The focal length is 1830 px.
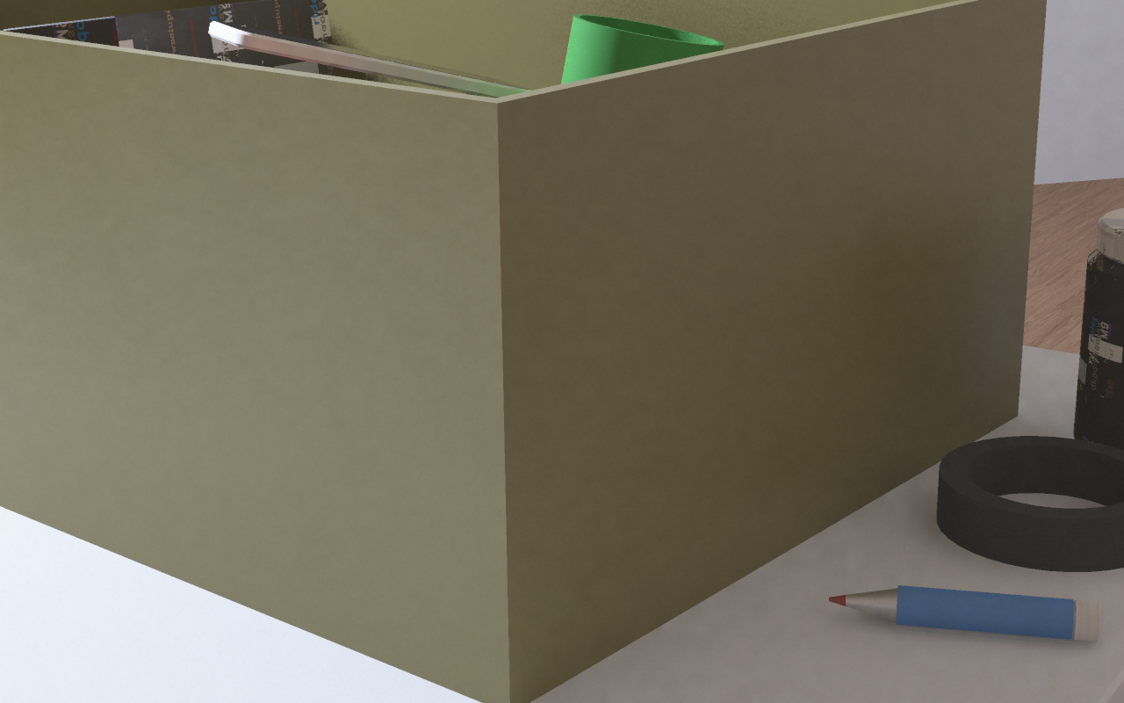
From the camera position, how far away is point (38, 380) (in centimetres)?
79.9

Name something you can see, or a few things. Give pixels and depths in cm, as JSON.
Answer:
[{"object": "phone", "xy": [361, 61], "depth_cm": 91.1}, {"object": "marker", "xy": [981, 612], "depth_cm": 70.5}]

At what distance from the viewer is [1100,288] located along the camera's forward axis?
33.75 inches

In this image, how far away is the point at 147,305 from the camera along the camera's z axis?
0.73m

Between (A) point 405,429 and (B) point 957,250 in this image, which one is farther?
(B) point 957,250

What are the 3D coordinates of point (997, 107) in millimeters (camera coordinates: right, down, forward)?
(206, -115, 864)

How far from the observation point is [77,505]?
80.4cm

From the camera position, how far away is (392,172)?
62.7 centimetres

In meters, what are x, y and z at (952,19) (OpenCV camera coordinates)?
(0.174, -0.147, 0.813)

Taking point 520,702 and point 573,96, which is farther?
point 520,702

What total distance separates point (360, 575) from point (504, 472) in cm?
9.5

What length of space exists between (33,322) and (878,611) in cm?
37.8

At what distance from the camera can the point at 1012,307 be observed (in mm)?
919

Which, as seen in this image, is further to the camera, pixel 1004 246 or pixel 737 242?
pixel 1004 246

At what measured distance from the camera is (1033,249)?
3928 millimetres

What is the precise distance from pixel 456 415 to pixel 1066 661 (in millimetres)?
252

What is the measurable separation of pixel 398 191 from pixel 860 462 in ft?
0.96

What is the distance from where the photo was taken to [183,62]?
684 mm
